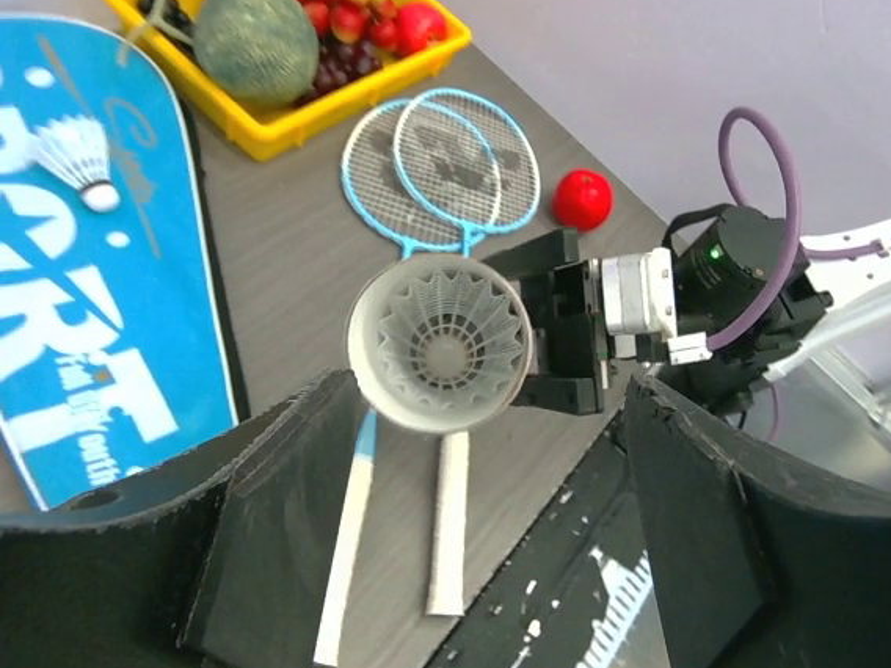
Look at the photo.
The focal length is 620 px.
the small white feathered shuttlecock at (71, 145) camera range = 53.2 centimetres
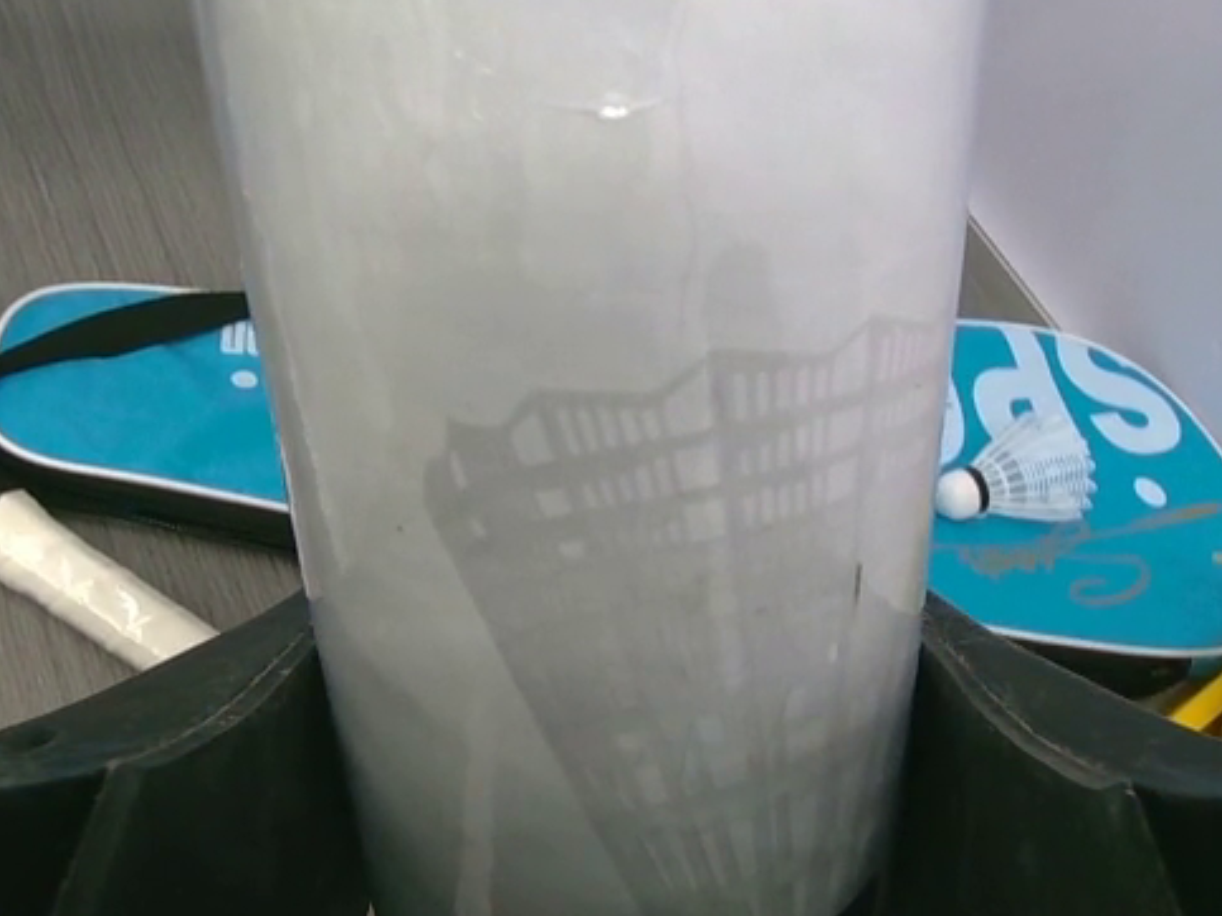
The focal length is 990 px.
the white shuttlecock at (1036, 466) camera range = 52.3 centimetres
